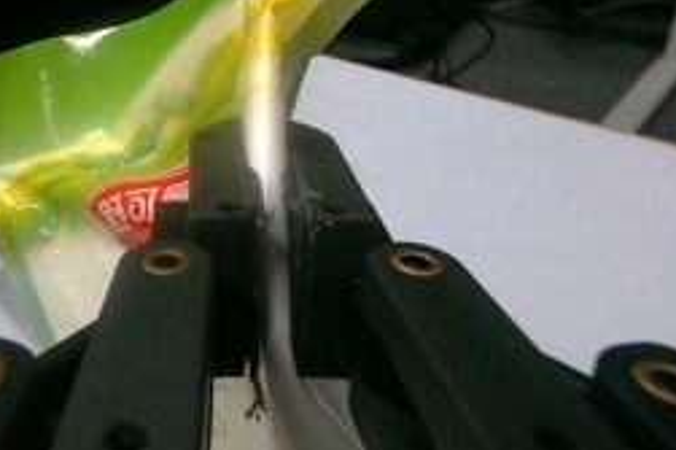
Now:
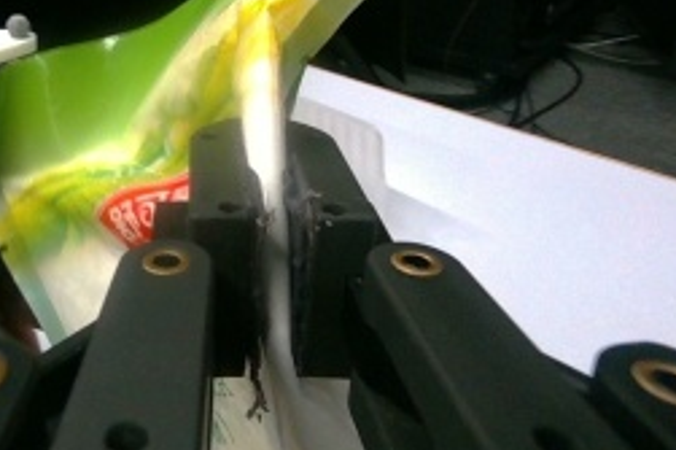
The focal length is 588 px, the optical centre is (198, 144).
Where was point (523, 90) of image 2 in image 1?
[441, 50]
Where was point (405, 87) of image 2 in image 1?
[335, 52]
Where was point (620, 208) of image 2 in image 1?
[505, 145]
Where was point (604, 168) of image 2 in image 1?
[492, 109]
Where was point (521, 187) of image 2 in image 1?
[417, 131]
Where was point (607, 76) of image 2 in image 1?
[516, 34]
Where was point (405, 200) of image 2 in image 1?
hidden
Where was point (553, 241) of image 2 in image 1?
[445, 179]
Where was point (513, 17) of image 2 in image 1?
out of view
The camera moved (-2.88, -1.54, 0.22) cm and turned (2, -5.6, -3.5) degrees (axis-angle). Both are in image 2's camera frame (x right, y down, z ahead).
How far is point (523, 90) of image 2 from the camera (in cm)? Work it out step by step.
Same point in image 1: (441, 50)
Lens distortion: small
Corrected for the turn = (441, 50) rotated by (-2, 5.6, 3.5) degrees = (515, 84)
Parallax in x = 515 - 523 = -8 px, too small to triangulate
Depth ≈ 174.1 cm
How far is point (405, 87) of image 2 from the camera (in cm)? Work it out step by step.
Same point in image 1: (335, 52)
Lens distortion: small
Corrected for the turn = (335, 52) rotated by (-2, 5.6, 3.5) degrees = (401, 81)
Parallax in y = 81 - 87 = -6 px, too small to triangulate
Depth ≈ 170.9 cm
